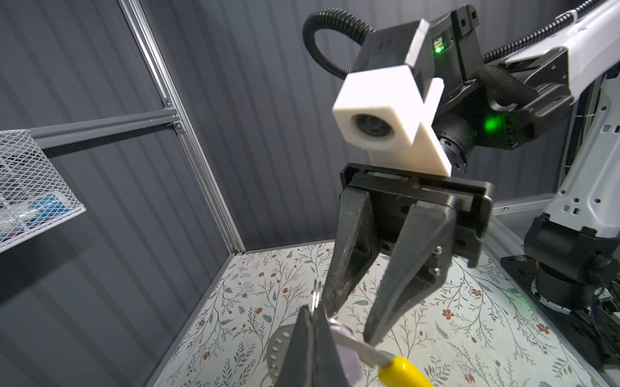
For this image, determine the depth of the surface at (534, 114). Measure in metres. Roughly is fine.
0.17 metres.
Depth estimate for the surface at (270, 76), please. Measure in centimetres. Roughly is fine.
57 centimetres.
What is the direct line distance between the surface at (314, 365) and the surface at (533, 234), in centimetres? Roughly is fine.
45 centimetres.
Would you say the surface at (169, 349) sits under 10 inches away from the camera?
No.
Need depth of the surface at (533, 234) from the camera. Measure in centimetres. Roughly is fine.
34 centimetres.
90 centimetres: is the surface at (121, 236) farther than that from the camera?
No.
